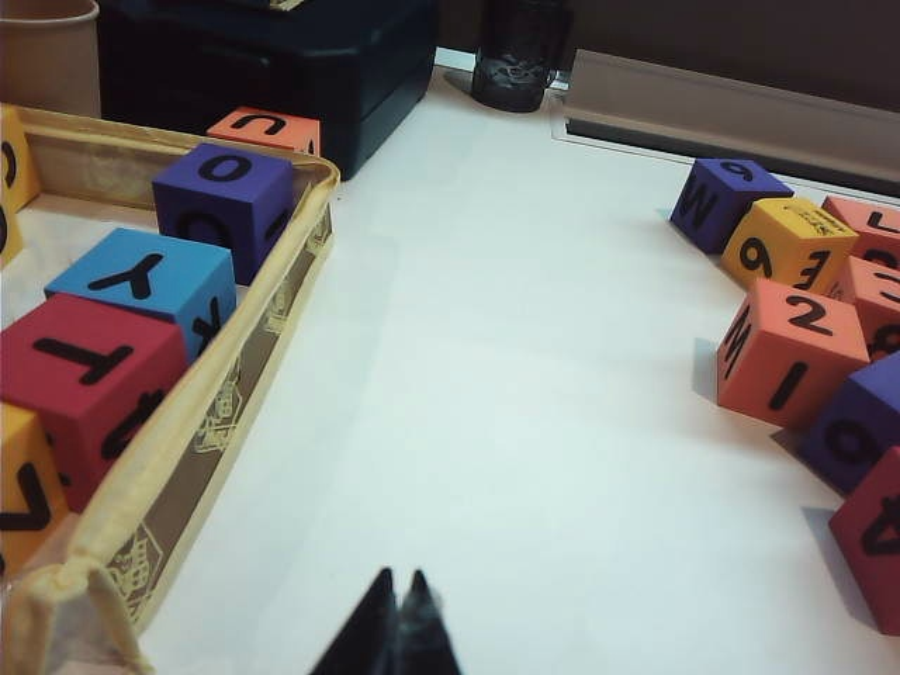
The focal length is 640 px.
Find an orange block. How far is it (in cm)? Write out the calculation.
Location: (792, 345)
Endpoints: (771, 422), (813, 294)
Apparent span = √((813 − 771)² + (422 − 294)²) = 135 px
Real span ≈ 6.8 cm
Distance = focal length × real span / apparent span = 640 × 6.8 / 135 = 32.2 cm
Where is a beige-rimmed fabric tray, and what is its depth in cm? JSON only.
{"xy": [130, 542], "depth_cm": 18.3}
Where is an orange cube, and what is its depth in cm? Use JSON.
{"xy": [876, 221], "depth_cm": 42.0}
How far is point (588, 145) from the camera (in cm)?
59.1
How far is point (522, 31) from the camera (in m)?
0.59
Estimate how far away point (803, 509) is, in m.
0.28
